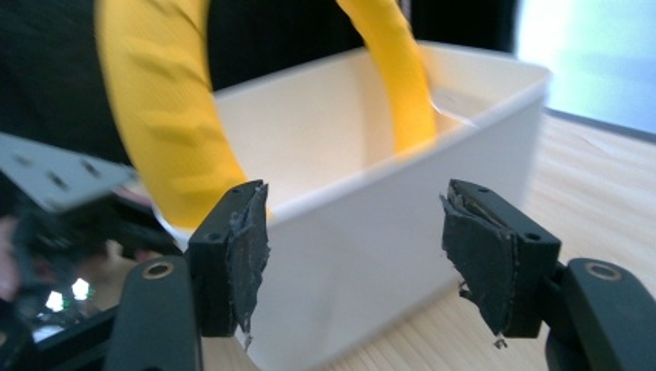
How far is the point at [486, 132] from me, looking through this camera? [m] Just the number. 0.203
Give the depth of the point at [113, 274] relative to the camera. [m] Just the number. 0.340
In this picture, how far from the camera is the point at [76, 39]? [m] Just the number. 0.967
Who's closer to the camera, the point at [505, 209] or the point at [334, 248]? point at [505, 209]
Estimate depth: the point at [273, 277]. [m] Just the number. 0.173
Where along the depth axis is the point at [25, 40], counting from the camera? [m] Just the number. 0.911
